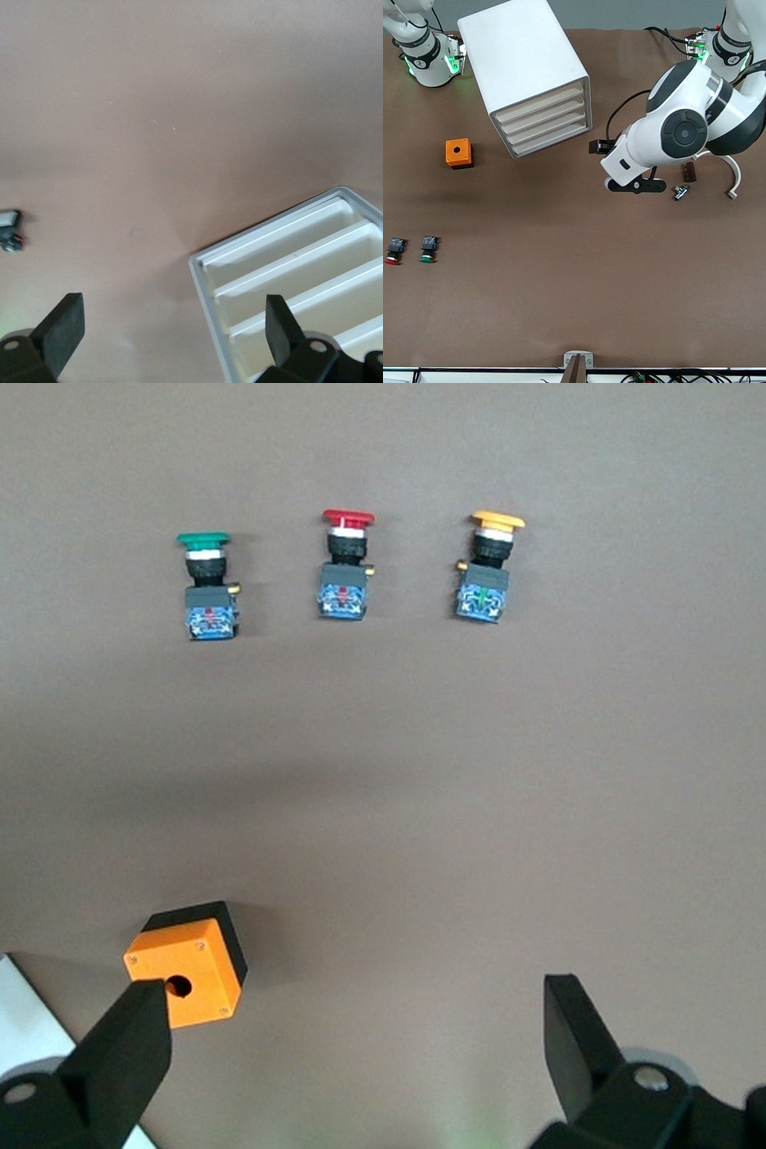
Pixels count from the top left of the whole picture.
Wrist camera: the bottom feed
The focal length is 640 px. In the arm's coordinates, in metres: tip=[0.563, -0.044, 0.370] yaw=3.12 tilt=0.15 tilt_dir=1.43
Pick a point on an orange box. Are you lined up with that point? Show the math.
Orange box: pixel (190, 964)
Going straight down, the gripper lands at: (388, 707)
Offset right in the picture ≈ -0.163 m
Offset up in the picture ≈ -0.200 m
Picture right, in the arm's axes = (cos(yaw), sin(yaw)) = (cos(3.12), sin(3.12)) = (-1.000, 0.022)
Picture up, in the arm's axes = (-sin(yaw), cos(yaw)) = (-0.022, -1.000)
Move = offset right × picture right + offset up × picture up = -0.163 × (-1.000, 0.022) + (-0.200) × (-0.022, -1.000) = (0.167, 0.196) m
Goal = tip + move = (0.563, -0.044) + (0.167, 0.196) = (0.730, 0.152) m
Length of the move = √(0.167² + 0.196²) = 0.257 m
Lined up (within 0.02 m)? 0.257 ≥ 0.02, so no
